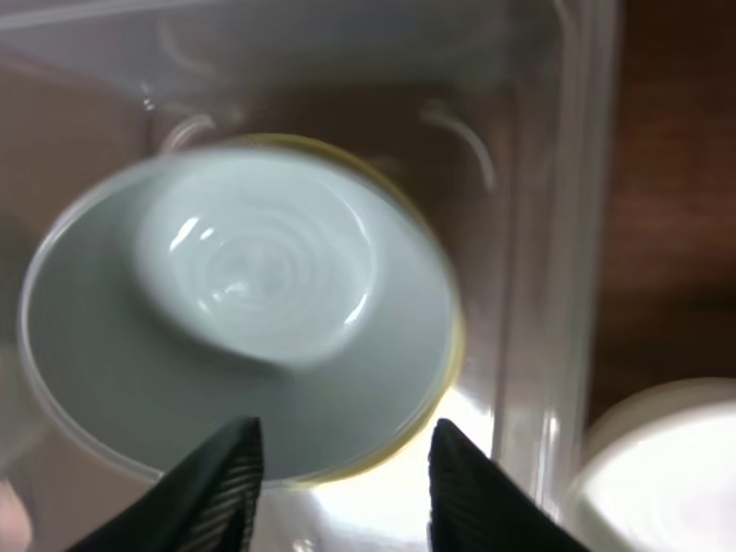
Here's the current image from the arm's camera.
Operator: How far does the arm still need to advance before the fingertips are even with the container at pixel [31, 92]? Use millimeters. Digits only.
Robot: 102
Operator: Check: the container at pixel [31, 92] lies to the left of the end effector? Reply YES or NO.
Robot: YES
Operator: Tell me whether the container at pixel [31, 92] is above or below the gripper axis in the wrist view, and how far. Use millimeters. Digits only. Count down as positive.
Robot: -58
